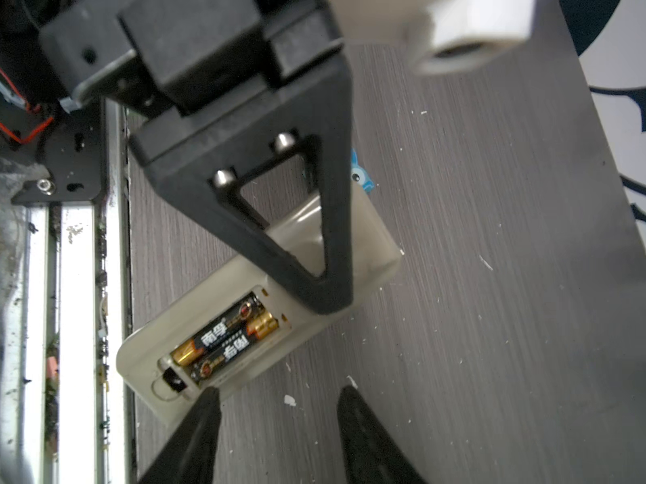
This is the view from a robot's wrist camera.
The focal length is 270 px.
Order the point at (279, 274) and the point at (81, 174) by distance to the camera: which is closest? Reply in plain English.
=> The point at (279, 274) is the nearer one.
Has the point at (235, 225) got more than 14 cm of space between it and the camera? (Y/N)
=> N
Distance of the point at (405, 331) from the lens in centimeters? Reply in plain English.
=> The camera is 28.6 cm from the point at (405, 331).
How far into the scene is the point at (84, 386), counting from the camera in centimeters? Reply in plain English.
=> Somewhere near 16.7 cm.
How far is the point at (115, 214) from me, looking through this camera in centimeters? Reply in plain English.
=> 19.6 cm, roughly.
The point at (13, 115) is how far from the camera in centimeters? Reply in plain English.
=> 17.0 cm or so.
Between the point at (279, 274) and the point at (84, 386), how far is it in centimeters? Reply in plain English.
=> Around 18.5 cm.
